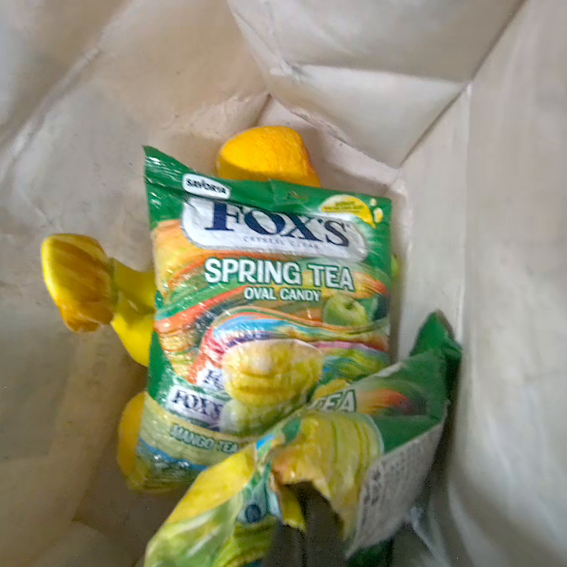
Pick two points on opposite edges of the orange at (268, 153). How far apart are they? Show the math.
Real size ≈ 4.8 cm
Edge pixels: (220, 149), (309, 157)
Apparent size = sqrt((309 - 220)^2 + (157 - 149)^2) = 89 px
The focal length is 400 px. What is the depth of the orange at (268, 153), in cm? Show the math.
Distance = focal length * real size / apparent size = 400 * 4.8 / 89 = 21.6 cm
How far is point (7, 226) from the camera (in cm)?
16.4
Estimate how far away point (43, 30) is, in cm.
13.6
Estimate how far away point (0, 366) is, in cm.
17.1
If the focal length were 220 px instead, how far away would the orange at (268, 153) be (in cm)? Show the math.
Distance = focal length * real size / apparent size = 220 * 4.8 / 89 = 11.9 cm
